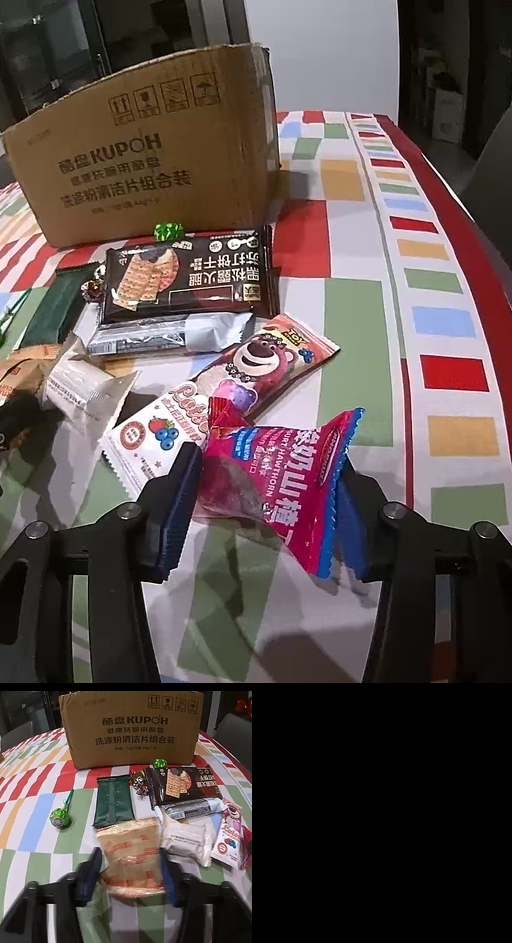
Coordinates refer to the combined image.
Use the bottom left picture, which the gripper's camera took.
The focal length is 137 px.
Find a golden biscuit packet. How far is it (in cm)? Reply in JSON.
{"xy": [131, 842], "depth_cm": 11.0}
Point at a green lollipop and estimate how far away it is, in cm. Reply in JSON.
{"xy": [60, 818], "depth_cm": 15.4}
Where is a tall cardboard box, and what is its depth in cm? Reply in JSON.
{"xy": [131, 725], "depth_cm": 18.1}
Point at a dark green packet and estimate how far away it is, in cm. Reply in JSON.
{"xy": [113, 802], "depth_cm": 17.9}
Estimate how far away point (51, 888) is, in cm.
6.4
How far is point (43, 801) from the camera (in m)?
0.203
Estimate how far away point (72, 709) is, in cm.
15.0
